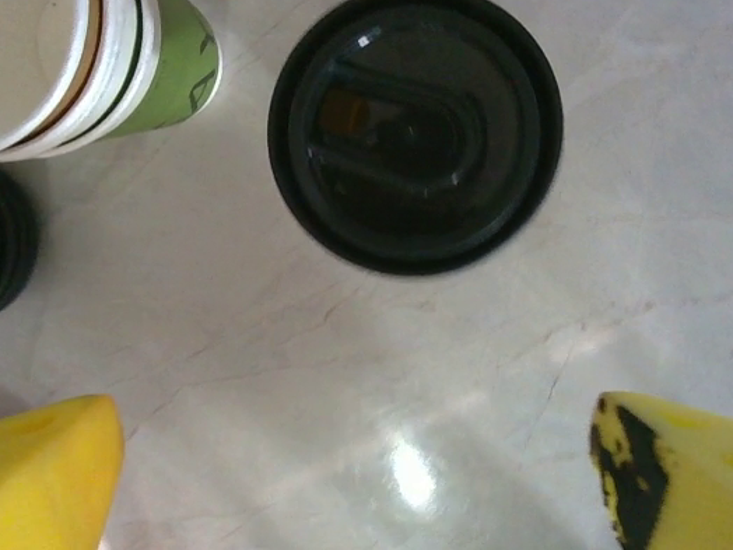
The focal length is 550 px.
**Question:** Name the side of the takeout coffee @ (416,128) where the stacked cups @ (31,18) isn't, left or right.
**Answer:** right

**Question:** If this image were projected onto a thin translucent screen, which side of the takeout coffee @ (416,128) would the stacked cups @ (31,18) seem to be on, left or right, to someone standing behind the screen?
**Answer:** right

